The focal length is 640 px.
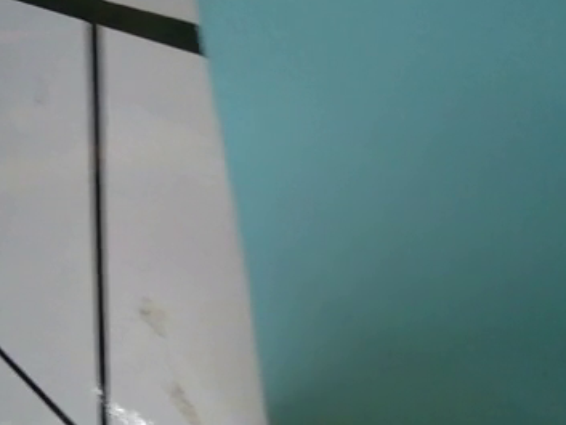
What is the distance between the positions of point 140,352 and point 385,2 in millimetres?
80

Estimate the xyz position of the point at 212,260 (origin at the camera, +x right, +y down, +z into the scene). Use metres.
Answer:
(-0.011, 0.007, 0.097)

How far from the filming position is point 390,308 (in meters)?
0.077

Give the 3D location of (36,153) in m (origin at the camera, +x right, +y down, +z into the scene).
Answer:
(-0.050, -0.012, 0.126)

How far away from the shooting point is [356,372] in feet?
0.272

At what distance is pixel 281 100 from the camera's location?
8.0 cm

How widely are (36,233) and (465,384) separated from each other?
0.328 feet

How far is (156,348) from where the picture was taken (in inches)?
4.51

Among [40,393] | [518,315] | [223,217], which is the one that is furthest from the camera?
[40,393]

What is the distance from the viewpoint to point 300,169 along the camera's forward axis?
80 mm

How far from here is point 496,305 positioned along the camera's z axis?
6.7 centimetres

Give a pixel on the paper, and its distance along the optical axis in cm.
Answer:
[481, 153], 6.5 cm

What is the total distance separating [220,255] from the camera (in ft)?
0.312

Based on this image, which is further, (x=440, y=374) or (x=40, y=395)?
(x=40, y=395)

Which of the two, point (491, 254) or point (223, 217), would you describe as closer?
point (491, 254)

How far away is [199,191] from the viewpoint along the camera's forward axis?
95 millimetres
